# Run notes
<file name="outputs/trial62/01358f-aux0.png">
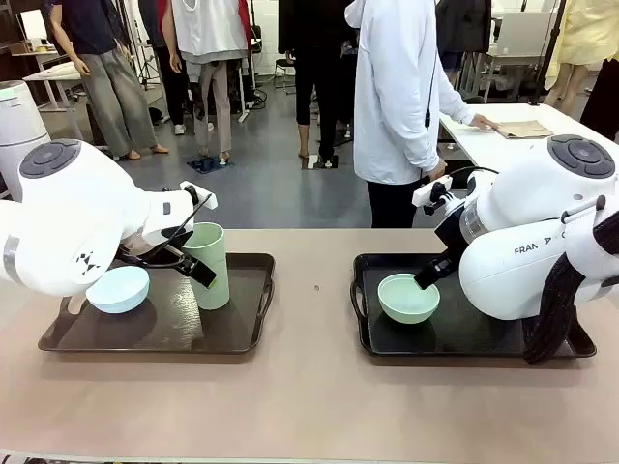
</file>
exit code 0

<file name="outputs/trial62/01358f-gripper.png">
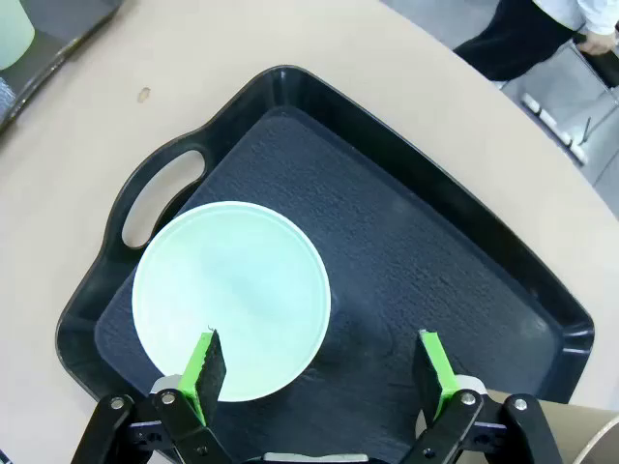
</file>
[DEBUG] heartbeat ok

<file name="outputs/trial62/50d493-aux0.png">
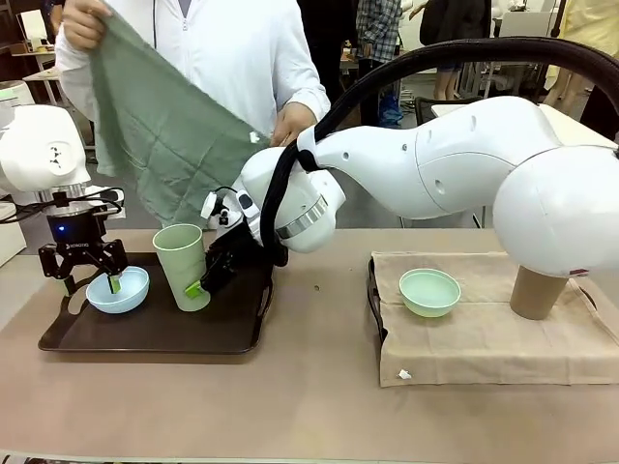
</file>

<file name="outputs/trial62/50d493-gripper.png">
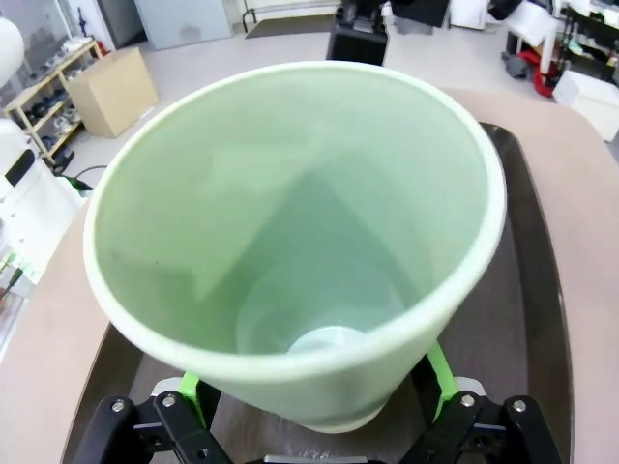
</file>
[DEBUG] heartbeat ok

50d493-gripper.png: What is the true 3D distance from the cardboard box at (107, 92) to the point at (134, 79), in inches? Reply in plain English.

~10 inches

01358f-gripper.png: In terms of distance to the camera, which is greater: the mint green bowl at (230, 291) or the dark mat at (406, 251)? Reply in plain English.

My answer is the dark mat.

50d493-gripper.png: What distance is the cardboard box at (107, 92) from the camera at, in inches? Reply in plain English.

Roughly 77 inches.

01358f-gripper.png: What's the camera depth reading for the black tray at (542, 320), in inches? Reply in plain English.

That's 11 inches.

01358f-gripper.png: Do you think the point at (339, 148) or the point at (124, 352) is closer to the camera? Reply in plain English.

The point at (124, 352) is closest.

